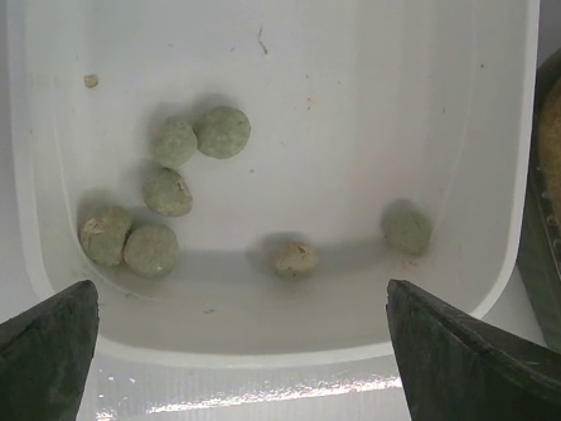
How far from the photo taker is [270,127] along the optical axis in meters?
0.328

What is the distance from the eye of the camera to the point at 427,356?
4.64 inches

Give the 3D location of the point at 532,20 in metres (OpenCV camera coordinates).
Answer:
(0.143, -0.108, 0.292)

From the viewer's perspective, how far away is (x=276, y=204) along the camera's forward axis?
0.331 meters

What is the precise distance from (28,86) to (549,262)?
1.094ft

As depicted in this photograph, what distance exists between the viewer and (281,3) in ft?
1.069

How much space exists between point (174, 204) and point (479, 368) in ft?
0.751

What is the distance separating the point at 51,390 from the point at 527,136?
28.4cm

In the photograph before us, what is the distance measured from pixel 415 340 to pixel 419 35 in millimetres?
285

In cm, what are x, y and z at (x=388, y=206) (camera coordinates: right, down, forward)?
(7.7, -0.3, 35.6)

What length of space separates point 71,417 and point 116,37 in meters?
0.241

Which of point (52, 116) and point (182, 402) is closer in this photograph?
point (52, 116)

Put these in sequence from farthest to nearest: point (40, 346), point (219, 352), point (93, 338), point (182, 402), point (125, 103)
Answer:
point (182, 402), point (125, 103), point (219, 352), point (93, 338), point (40, 346)

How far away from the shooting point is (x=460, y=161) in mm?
336

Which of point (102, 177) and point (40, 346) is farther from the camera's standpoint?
point (102, 177)

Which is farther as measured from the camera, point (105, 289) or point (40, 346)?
point (105, 289)

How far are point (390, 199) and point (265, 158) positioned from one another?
96 mm

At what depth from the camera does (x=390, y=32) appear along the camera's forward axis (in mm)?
350

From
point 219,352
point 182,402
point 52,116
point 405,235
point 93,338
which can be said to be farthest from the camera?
point 405,235

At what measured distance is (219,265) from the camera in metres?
0.320

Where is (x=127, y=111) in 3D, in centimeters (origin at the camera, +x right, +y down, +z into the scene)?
(-9.4, -6.1, 29.9)

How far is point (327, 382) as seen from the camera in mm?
352

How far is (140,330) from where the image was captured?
254 millimetres
